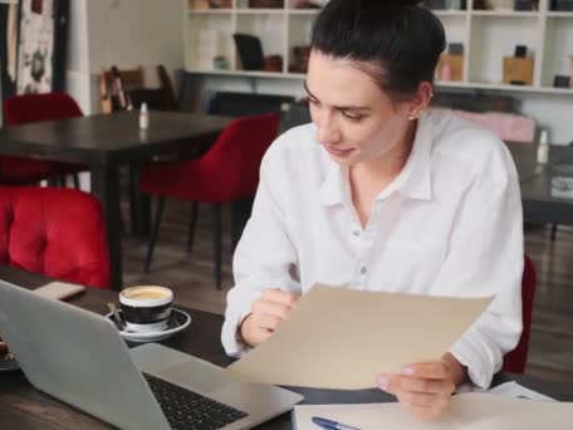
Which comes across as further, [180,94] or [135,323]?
[180,94]

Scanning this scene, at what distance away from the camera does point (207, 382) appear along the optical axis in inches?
46.6

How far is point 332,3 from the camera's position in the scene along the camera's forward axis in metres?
1.23

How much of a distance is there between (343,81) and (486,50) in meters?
4.86

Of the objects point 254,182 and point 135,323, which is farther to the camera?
point 254,182

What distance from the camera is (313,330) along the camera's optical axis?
987 millimetres

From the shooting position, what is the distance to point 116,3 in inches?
240

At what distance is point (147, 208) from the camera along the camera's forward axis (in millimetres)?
4917

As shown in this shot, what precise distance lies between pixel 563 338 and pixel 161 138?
198 cm

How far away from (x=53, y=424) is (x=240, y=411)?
247mm

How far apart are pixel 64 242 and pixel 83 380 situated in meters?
0.91

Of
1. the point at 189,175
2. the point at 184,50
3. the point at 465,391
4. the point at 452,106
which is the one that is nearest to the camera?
the point at 465,391

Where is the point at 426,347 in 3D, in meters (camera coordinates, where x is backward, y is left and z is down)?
(-1.02, -0.17, 0.16)

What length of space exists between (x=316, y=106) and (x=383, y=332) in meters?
0.39

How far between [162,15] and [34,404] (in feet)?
18.9

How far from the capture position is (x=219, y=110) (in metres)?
6.65

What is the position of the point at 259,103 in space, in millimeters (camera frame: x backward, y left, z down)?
(-6465, 213, -877)

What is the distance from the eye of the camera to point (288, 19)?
6246 millimetres

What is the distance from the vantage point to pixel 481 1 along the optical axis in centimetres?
553

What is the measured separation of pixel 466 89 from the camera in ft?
19.1

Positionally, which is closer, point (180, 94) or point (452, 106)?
point (452, 106)

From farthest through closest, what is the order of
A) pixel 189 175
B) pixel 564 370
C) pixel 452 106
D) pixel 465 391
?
pixel 452 106 → pixel 189 175 → pixel 564 370 → pixel 465 391

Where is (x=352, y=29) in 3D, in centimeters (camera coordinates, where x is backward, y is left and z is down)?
(-120, -10, -27)
